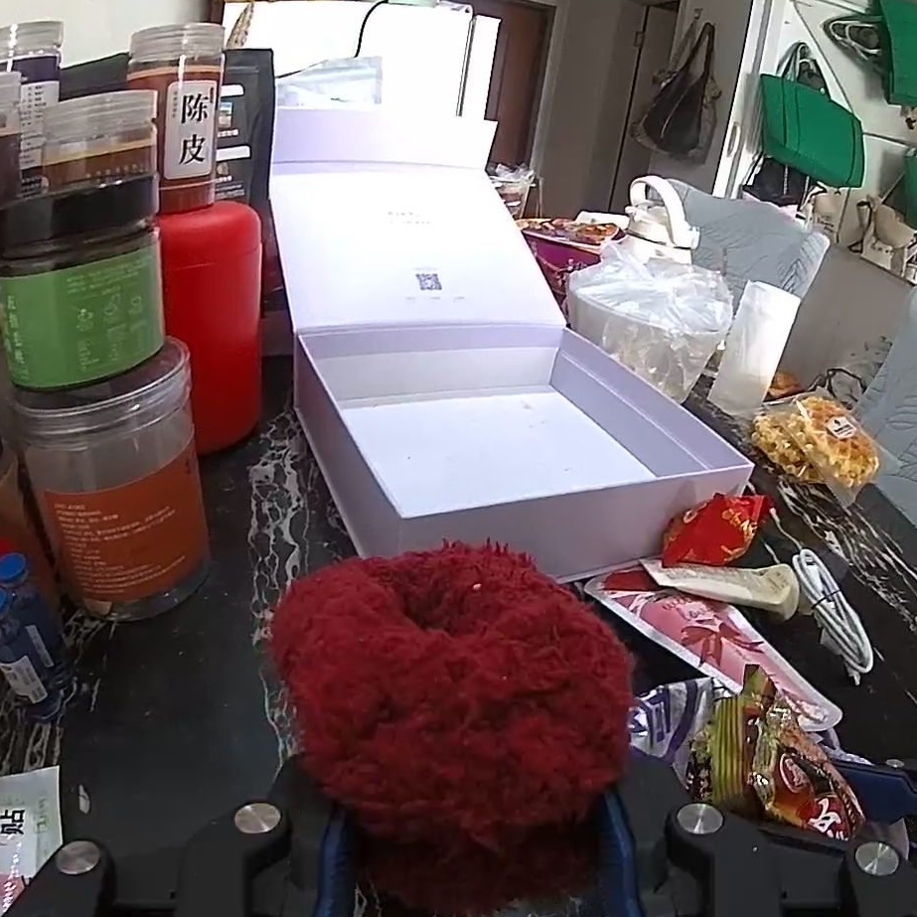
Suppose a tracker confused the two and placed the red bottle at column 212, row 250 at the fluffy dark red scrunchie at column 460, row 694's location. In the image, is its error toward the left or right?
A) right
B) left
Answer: A)
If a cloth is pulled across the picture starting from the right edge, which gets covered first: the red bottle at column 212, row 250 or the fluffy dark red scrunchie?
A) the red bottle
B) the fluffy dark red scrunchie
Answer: B)
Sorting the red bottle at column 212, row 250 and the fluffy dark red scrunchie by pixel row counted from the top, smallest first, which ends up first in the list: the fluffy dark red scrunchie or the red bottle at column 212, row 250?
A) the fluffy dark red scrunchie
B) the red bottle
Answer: B)
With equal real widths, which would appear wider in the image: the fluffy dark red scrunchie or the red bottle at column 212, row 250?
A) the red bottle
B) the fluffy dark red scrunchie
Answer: B)
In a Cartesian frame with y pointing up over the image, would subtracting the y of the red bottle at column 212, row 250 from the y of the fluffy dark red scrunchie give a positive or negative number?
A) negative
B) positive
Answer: A)
